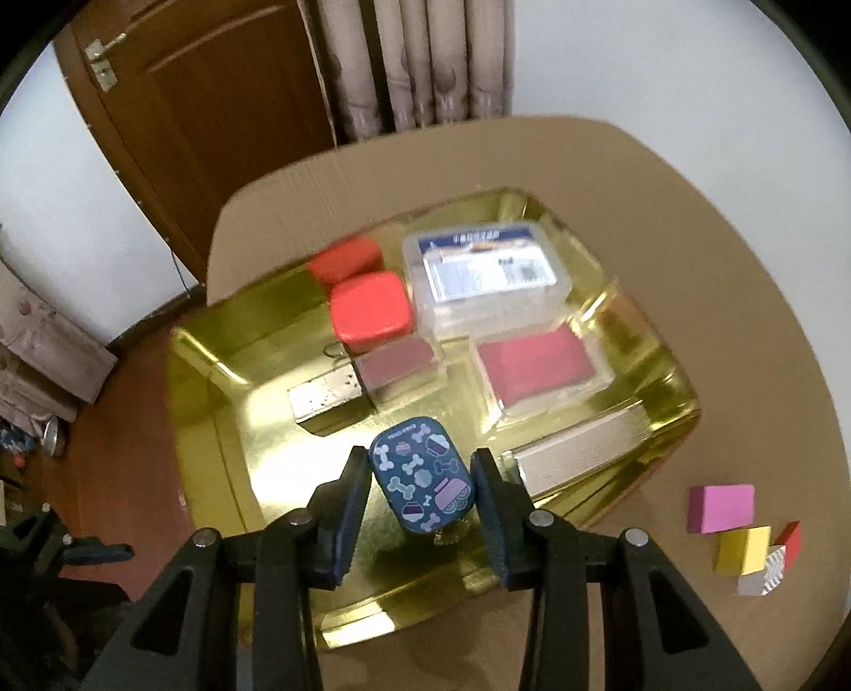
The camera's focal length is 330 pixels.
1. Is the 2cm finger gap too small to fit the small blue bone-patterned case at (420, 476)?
Yes
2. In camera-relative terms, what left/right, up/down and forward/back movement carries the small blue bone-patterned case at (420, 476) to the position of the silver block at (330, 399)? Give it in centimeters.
4.5cm left, 2.1cm up, 5.4cm forward
